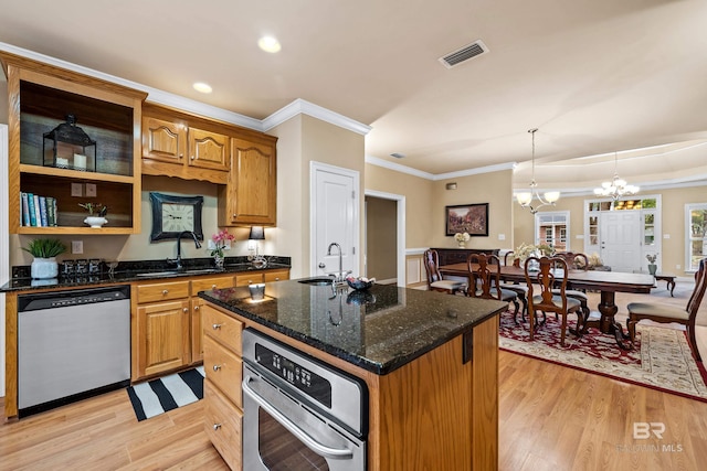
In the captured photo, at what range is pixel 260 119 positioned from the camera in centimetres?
372

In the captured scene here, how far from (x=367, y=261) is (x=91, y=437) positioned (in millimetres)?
5808

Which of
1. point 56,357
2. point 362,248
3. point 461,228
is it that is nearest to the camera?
point 56,357

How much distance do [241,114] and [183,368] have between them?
2792mm

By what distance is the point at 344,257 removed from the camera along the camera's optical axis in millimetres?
3701

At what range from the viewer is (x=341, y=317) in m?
1.25

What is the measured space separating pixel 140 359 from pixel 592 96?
16.2ft

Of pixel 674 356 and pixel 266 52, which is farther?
pixel 674 356

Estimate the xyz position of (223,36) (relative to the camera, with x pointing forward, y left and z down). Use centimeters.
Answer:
(219, 94, -145)

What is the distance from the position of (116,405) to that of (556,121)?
5.33 meters

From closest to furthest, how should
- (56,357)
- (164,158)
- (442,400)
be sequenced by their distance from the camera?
1. (442,400)
2. (56,357)
3. (164,158)

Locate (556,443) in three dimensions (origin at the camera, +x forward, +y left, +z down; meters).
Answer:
(1.80, -1.21, 1.25)

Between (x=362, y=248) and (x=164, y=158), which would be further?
(x=362, y=248)

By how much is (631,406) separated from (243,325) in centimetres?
273

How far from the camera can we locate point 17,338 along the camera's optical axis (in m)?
2.02

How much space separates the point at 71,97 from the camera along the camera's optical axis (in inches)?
102

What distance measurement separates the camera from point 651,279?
10.6ft

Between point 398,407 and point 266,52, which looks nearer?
point 398,407

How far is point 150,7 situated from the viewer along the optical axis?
1.91 m

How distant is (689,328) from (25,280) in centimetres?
581

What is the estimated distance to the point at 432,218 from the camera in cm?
704

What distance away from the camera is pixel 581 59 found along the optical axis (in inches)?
97.6

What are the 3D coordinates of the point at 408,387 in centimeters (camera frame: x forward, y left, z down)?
(91, -17, 46)
